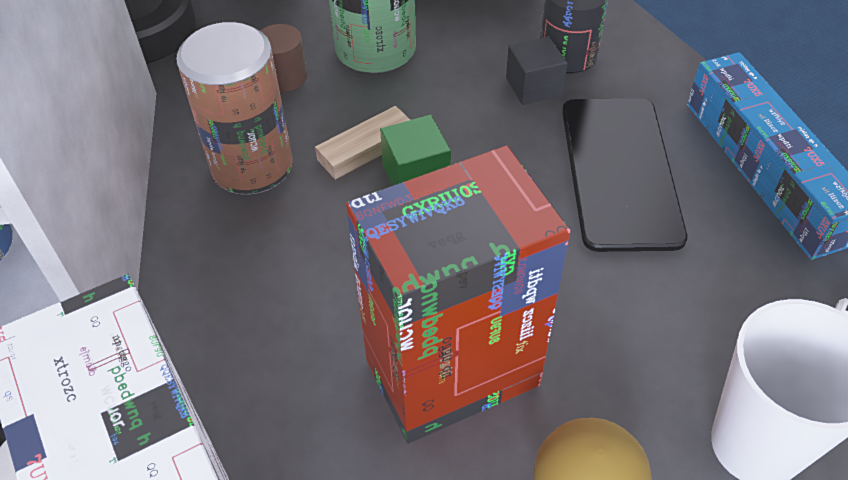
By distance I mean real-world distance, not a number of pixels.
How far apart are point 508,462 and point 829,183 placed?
308 mm

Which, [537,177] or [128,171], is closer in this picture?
[128,171]

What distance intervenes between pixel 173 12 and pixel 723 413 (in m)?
0.570

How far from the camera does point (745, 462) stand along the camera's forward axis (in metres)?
0.502

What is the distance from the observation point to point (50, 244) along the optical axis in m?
0.457

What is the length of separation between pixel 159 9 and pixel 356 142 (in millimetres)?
239

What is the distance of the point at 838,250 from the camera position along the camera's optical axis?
629mm

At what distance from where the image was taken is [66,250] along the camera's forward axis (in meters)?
0.480

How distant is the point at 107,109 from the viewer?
23.30 inches

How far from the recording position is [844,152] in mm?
1721

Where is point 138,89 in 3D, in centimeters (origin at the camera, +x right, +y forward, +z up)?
(-23.1, 68.6, 12.2)

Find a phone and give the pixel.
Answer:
(622, 176)

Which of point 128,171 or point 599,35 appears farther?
point 599,35

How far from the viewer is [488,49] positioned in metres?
0.779

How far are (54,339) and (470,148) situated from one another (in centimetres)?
42.4

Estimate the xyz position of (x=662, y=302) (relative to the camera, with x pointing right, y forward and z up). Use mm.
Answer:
(170, 605, -45)

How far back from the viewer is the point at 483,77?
756 millimetres
